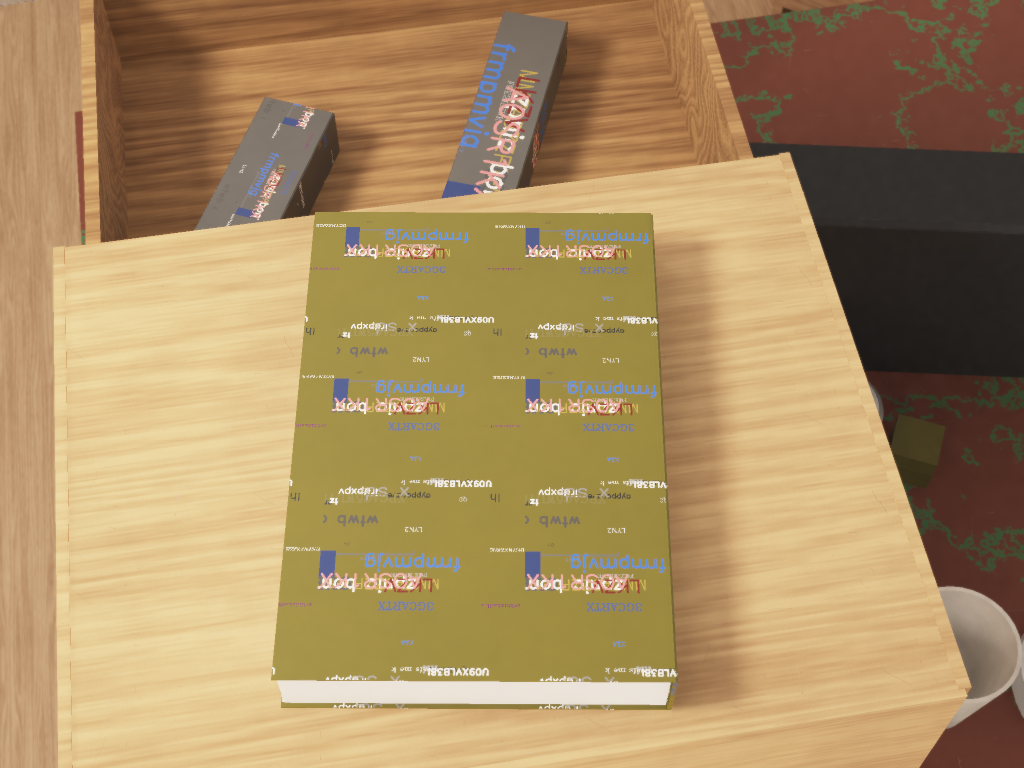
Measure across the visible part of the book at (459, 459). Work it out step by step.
Actual size ≈ 16.9 cm
Endpoints: (292, 459), (665, 461)
Size in pixels = √((665 − 292)² + (461 − 459)²) = 373 px
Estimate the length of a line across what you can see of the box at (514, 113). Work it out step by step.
Actual size ≈ 4.7 cm
Endpoints: (474, 100), (546, 124)
Size in pixels = √((546 − 474)² + (124 − 100)²) = 76 px
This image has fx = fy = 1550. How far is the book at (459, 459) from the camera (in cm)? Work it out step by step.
Depth = focal length × actual size / size in pixels = 1550 × 16.9 / 373 = 70.2 cm
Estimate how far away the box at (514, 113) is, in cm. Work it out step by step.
Depth = focal length × actual size / size in pixels = 1550 × 4.7 / 76 = 95.9 cm
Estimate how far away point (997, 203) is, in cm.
139.7
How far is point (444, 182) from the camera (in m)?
0.97
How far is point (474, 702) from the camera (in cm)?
67.4
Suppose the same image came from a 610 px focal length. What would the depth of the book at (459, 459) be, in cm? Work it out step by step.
Depth = focal length × actual size / size in pixels = 610 × 16.9 / 373 = 27.6 cm
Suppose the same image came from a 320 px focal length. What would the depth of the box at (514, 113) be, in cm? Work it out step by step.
Depth = focal length × actual size / size in pixels = 320 × 4.7 / 76 = 19.8 cm
